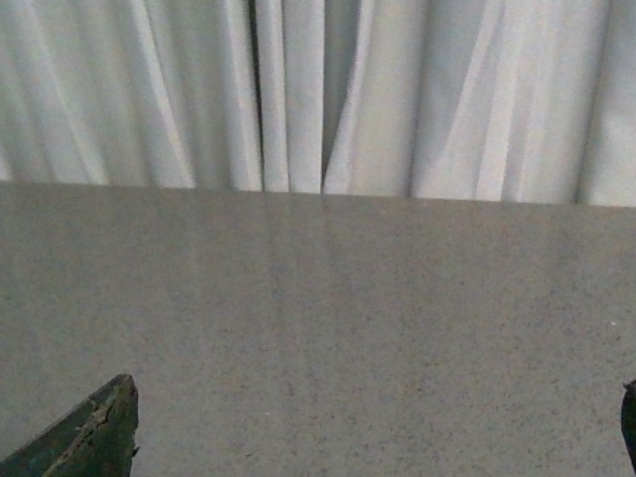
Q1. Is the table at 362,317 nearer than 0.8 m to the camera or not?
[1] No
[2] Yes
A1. [2] Yes

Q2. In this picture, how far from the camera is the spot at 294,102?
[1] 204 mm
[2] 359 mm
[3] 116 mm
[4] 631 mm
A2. [4] 631 mm

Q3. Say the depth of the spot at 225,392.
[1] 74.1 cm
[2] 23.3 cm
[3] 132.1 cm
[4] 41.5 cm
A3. [4] 41.5 cm

